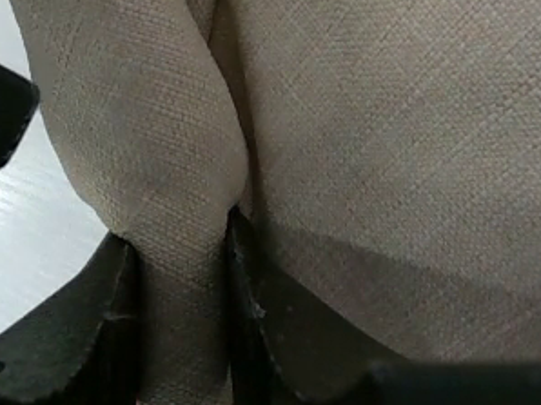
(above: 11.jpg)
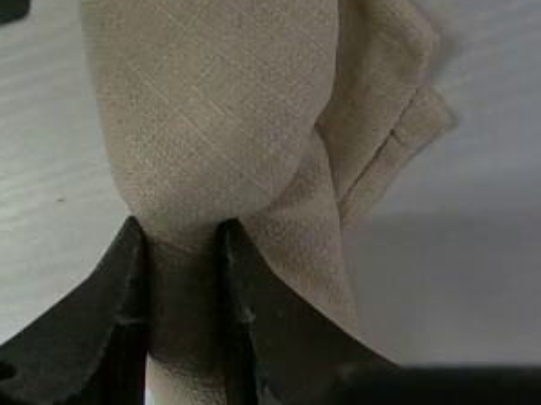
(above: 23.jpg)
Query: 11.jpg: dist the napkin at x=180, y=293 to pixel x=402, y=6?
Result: Best guess: 6.2 centimeters.
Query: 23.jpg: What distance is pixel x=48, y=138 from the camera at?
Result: Maybe 17.8 centimeters.
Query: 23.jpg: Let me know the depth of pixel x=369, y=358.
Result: 8.2 centimeters, roughly.
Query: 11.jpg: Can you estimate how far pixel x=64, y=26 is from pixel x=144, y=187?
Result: roughly 3.1 centimeters
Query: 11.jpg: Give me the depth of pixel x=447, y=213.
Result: 11.4 centimeters or so.
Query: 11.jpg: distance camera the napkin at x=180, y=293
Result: Depth: 12.9 centimeters.
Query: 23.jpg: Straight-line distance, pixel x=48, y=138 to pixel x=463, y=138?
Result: Estimated: 10.1 centimeters.
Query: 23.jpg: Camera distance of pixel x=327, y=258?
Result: Pixel x=327, y=258 sits about 15.0 centimeters away.
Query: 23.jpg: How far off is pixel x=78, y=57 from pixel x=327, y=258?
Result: They're about 7.6 centimeters apart.
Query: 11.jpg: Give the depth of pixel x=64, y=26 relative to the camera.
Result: 11.4 centimeters or so.
